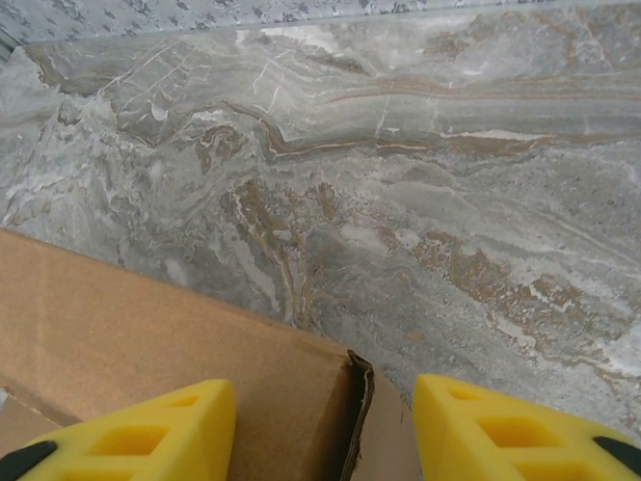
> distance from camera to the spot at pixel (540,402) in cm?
21.4
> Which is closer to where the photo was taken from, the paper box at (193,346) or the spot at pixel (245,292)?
paper box at (193,346)
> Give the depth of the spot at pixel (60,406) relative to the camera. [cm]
10.8
